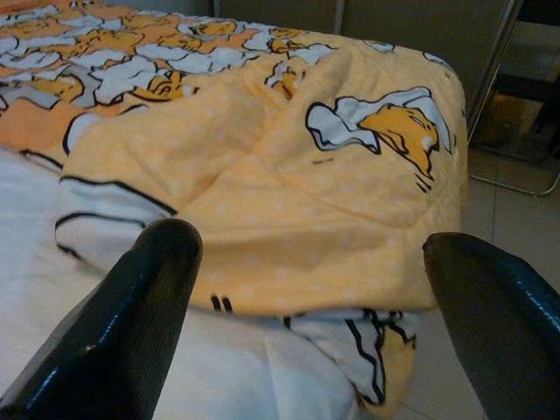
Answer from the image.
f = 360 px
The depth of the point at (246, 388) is 25.1 centimetres.
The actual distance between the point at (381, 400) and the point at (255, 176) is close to 22.7 centimetres.
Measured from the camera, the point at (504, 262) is 7.6 centimetres away.
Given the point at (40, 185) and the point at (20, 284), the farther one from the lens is the point at (40, 185).
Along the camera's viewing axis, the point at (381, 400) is 29.9 centimetres out.
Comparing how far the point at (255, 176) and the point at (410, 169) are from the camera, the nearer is the point at (255, 176).
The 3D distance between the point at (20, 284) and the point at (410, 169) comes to 41.8 centimetres.
